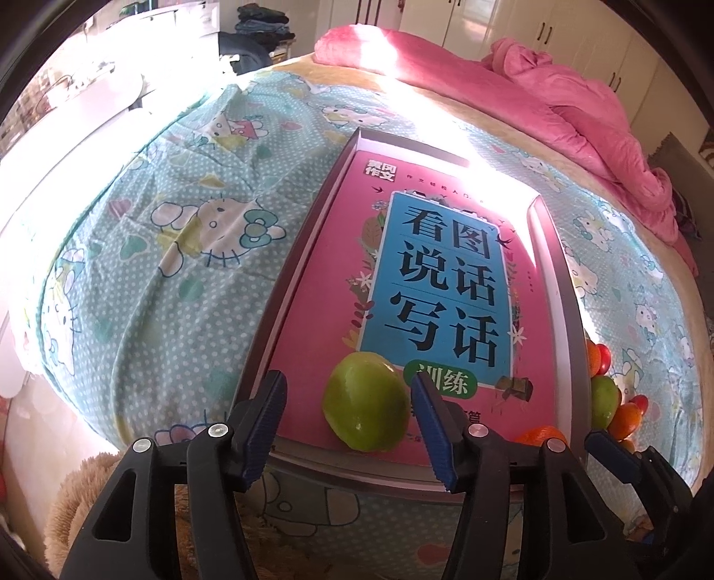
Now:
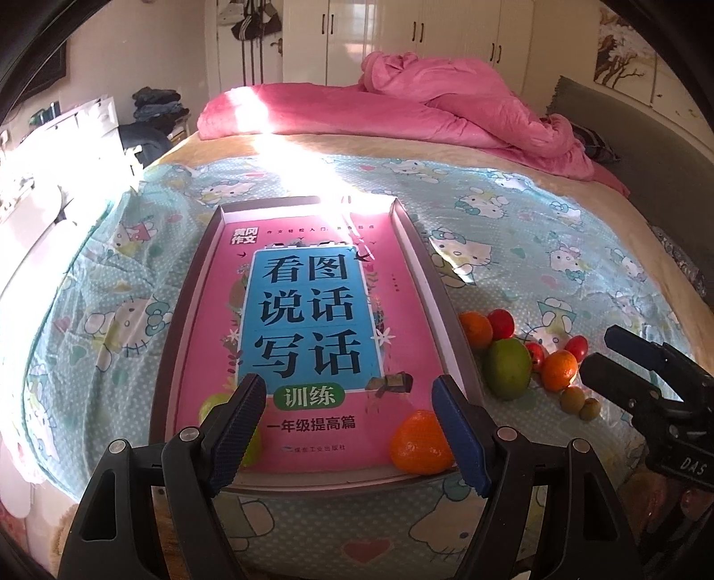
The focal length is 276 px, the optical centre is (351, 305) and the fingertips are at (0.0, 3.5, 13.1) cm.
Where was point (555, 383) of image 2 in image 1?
[621, 432]
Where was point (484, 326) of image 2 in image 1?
[597, 357]
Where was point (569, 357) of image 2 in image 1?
[638, 412]
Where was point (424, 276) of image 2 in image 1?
[557, 285]
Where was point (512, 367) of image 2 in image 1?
[605, 405]
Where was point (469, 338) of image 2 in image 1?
[589, 365]
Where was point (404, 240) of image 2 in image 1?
[540, 239]
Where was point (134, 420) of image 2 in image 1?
[202, 353]
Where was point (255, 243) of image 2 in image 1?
[393, 183]
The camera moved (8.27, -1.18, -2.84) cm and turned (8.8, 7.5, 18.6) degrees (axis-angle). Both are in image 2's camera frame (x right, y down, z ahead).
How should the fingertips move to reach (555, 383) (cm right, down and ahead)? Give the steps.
Match in image 1: (621, 432)
Lens distortion: too large to triangulate
Estimated depth ≈ 19.5 cm
Right of the camera ≈ 18.7 cm
Down from the camera ≈ 7.1 cm
Offset = (right, down, depth) − fingertips = (18.7, 7.1, 19.5) − (0.0, 3.5, 13.1) = (18.7, 3.6, 6.4) cm
Is that point where the fingertips would close? no
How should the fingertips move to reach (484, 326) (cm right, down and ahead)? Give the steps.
Match in image 1: (597, 357)
Lens distortion: too large to triangulate
Estimated depth ≈ 21.2 cm
Right of the camera ≈ 11.1 cm
Down from the camera ≈ 1.8 cm
Offset = (right, down, depth) − fingertips = (11.1, 1.8, 21.2) − (0.0, 3.5, 13.1) = (11.1, -1.7, 8.1) cm
Is that point where the fingertips would close? no
